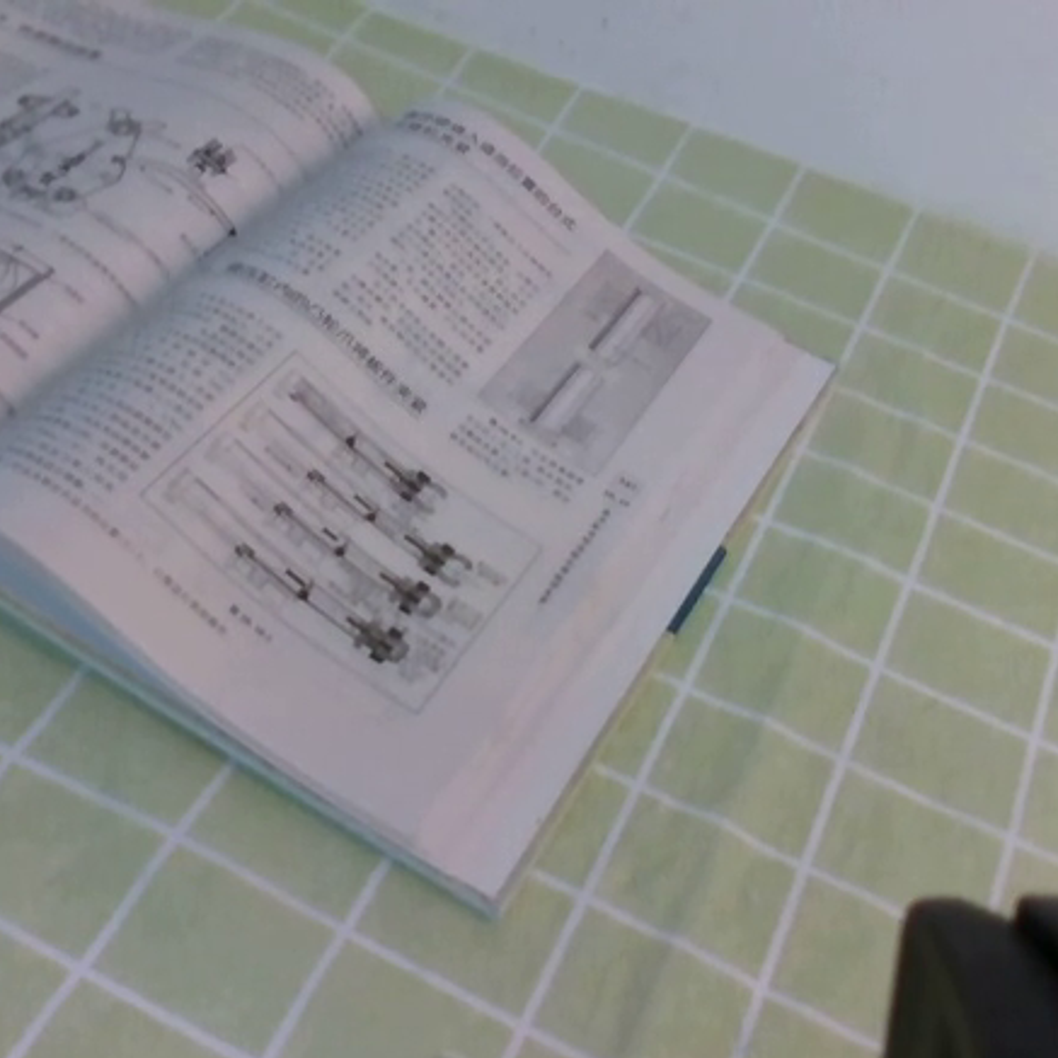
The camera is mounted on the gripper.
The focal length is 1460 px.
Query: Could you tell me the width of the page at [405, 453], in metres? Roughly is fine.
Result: 0.18 m
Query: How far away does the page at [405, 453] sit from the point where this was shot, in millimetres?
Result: 441 mm
